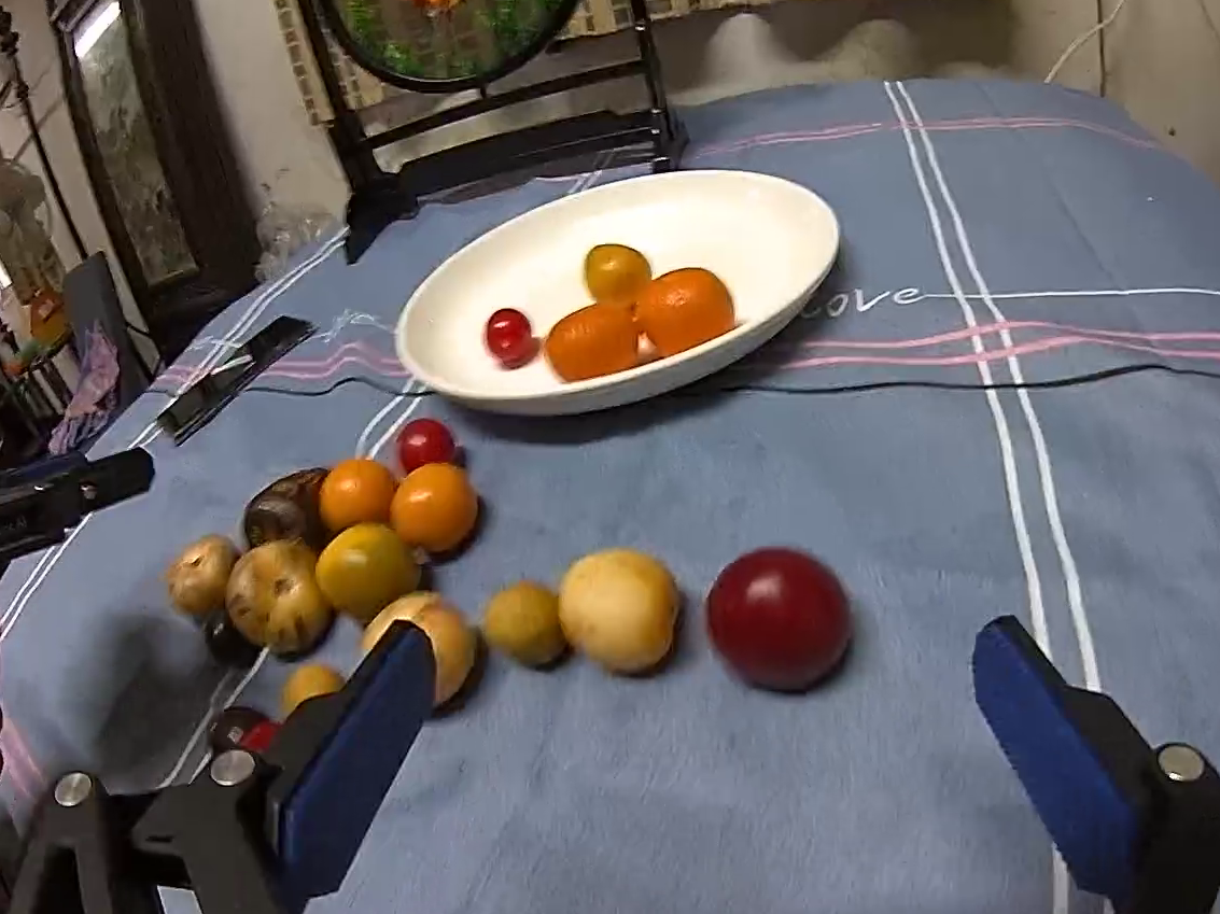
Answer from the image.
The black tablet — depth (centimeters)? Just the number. 43.4
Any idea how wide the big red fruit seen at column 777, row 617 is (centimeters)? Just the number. 4.0
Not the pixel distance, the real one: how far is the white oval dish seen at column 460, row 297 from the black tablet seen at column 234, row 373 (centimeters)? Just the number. 22.8
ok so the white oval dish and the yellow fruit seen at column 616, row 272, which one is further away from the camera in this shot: white oval dish
